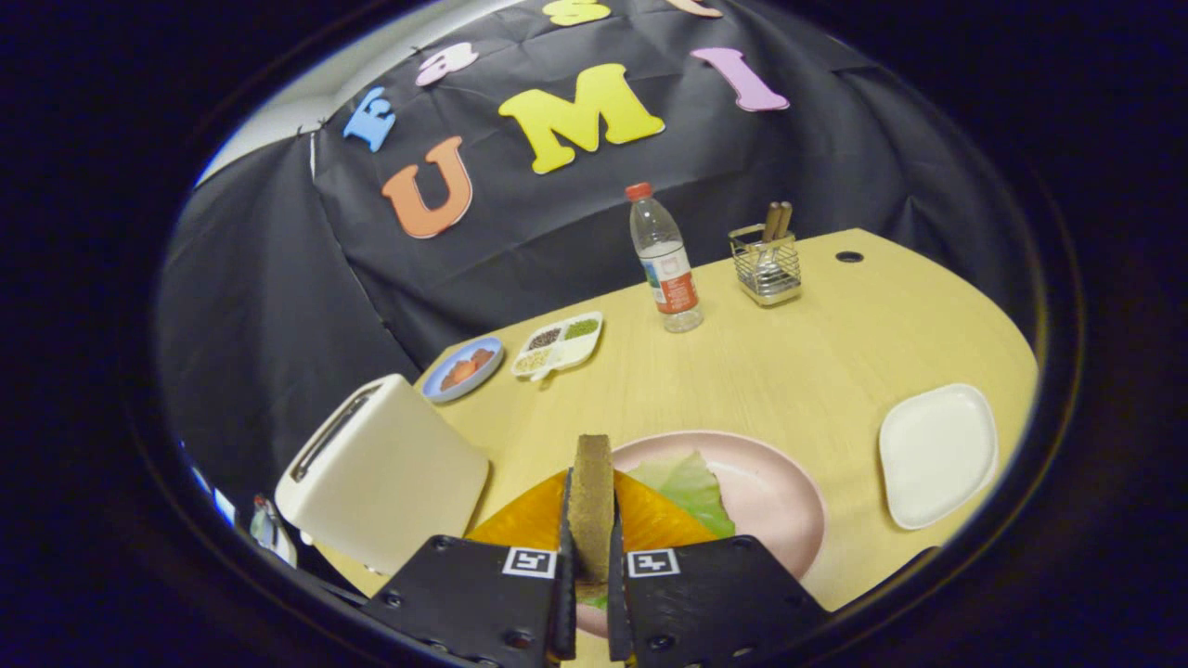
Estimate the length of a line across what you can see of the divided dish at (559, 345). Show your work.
True span ≈ 16.6 cm
Edges: (514, 364), (603, 329)
Span in the image = √((603 - 514)² + (364 - 329)²) = 96 px
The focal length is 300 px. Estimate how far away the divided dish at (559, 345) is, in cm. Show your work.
Distance from the camera = focal length · true span / span in the image = 300 · 16.6 / 96 = 51.9 cm
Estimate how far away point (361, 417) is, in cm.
17.2
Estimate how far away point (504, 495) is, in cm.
25.1
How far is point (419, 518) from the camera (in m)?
0.17
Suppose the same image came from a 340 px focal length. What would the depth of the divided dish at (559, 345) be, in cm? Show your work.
Distance from the camera = focal length · true span / span in the image = 340 · 16.6 / 96 = 58.8 cm
